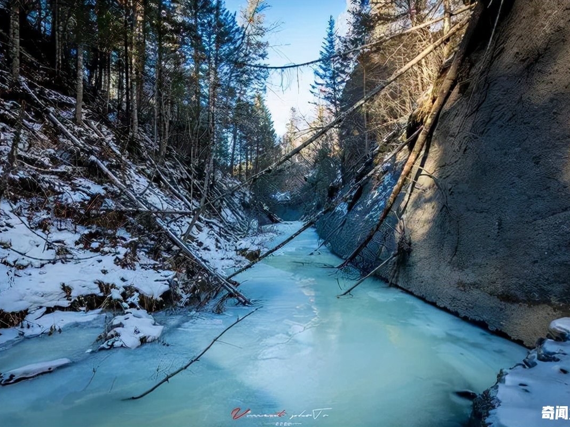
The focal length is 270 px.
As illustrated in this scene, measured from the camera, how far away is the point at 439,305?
4.10 m

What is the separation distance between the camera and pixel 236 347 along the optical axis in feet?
10.5

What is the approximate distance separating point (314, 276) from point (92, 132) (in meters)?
8.61

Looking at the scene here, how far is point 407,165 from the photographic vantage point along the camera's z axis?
4.55 m

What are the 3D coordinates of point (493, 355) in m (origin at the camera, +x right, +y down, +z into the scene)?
(2.24, 1.53, 2.89)

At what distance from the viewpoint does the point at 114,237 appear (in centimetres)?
522

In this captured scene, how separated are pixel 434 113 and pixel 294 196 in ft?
113

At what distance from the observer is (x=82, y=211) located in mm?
5281

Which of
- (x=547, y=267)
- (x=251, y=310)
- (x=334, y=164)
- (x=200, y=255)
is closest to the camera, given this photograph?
(x=547, y=267)

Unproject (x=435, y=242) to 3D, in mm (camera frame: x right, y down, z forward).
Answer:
(2443, 466, 4362)

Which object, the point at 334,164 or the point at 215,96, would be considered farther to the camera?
the point at 334,164

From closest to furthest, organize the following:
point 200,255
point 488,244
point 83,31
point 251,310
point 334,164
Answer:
point 488,244 < point 251,310 < point 200,255 < point 83,31 < point 334,164

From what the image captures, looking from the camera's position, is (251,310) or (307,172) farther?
(307,172)

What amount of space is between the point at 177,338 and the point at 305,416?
6.68ft

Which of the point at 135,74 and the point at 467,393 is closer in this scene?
the point at 467,393

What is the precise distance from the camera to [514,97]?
11.1ft

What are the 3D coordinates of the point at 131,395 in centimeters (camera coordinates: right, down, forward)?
(-133, 158, 228)

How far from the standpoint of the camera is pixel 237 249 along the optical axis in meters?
9.24

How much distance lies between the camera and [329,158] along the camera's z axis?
2088 cm

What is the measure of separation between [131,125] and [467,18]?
12.9 meters

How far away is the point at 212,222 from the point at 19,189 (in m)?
4.68

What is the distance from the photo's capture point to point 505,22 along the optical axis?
3677 mm

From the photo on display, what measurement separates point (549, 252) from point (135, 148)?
1213 cm
